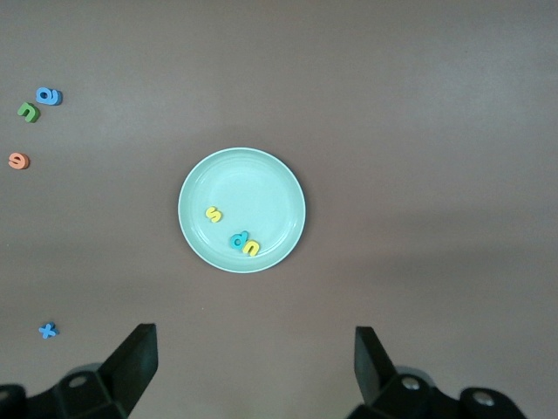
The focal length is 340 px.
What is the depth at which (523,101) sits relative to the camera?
51.1 cm

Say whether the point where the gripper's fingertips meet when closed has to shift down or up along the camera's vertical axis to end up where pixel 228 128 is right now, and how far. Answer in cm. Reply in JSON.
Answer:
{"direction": "up", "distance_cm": 18.8}

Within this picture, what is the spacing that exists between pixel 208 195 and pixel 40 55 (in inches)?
13.04

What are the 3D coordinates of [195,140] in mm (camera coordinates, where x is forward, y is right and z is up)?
(531, -135, 110)

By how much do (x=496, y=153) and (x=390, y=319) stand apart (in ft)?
1.050

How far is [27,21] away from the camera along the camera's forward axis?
50.3 centimetres

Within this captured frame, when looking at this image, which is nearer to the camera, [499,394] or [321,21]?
[499,394]

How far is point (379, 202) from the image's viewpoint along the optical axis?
543 mm

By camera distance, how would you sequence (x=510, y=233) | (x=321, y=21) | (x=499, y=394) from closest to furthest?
1. (x=499, y=394)
2. (x=321, y=21)
3. (x=510, y=233)

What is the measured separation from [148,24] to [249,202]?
0.307m

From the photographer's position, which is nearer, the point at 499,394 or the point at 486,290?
the point at 499,394

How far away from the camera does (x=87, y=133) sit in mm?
532

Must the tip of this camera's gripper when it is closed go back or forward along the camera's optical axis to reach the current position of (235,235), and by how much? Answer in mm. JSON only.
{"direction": "forward", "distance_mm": 385}

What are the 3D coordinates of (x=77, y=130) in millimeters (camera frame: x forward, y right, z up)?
(531, -324, 128)

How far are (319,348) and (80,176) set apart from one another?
49.6 cm

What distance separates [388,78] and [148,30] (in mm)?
369

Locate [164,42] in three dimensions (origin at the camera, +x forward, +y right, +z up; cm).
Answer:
(50.5, -17.6, 25.4)

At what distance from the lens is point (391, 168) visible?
0.533m

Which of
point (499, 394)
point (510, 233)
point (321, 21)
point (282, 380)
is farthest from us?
point (282, 380)

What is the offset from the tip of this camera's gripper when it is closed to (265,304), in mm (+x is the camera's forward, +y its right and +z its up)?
(416, -16, -100)

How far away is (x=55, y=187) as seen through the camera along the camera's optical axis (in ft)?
1.800

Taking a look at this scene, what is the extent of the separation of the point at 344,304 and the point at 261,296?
0.142 metres

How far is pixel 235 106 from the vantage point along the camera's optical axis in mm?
520

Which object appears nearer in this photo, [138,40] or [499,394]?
[499,394]

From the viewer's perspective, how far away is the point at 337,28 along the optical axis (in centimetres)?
49.7

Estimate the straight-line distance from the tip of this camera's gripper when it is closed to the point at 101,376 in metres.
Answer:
0.072

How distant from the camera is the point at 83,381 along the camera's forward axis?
105 millimetres
